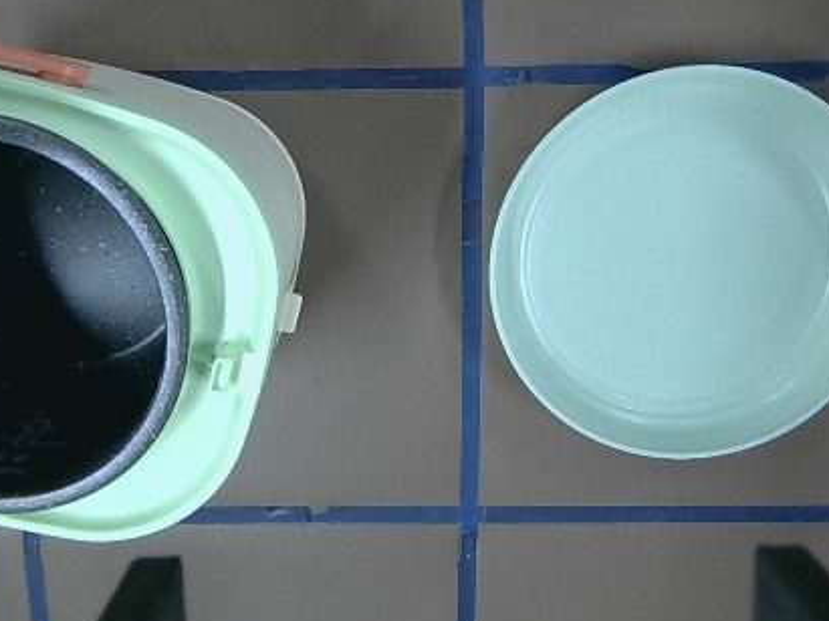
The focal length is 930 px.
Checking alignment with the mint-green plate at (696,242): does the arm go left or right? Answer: right
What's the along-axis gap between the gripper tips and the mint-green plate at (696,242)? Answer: 0.320 m
